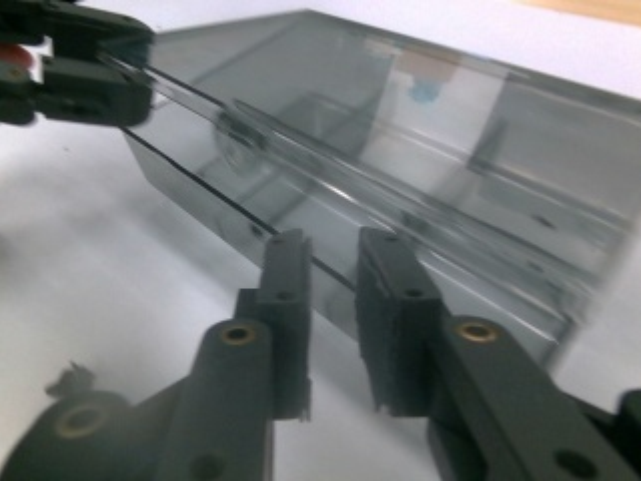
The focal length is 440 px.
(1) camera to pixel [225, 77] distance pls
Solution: Pixel [225, 77] sits about 19.4 cm away.
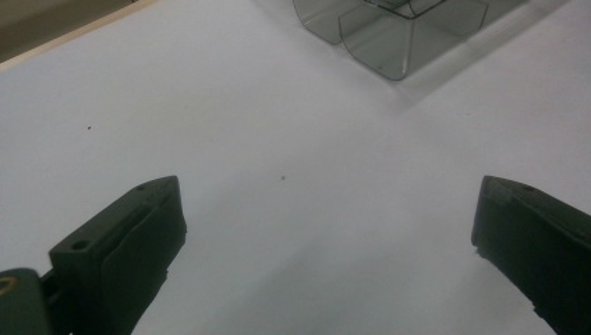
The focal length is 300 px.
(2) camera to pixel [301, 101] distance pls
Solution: Pixel [301, 101] sits about 19.5 cm away.
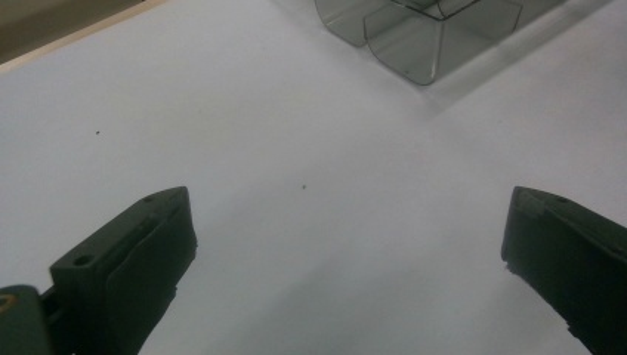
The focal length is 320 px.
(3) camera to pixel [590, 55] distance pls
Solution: Pixel [590, 55] sits about 17.8 cm away.
